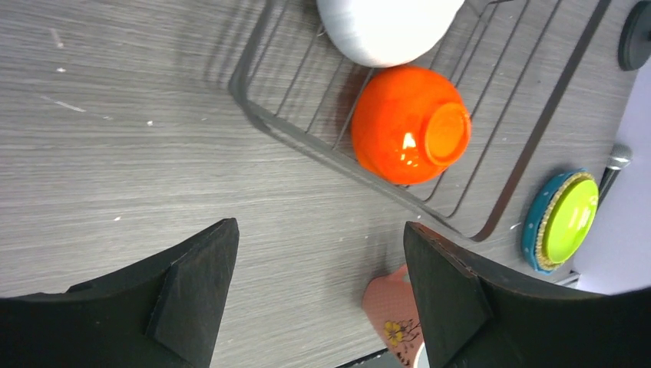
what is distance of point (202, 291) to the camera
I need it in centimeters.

approx. 10.6 centimeters

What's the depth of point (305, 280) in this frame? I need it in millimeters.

approx. 343 millimeters

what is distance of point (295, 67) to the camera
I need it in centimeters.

approx. 27.4 centimeters

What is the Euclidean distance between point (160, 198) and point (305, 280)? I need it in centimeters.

approx. 16.5 centimeters

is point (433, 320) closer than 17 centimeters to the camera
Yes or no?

yes

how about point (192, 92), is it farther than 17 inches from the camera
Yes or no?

no

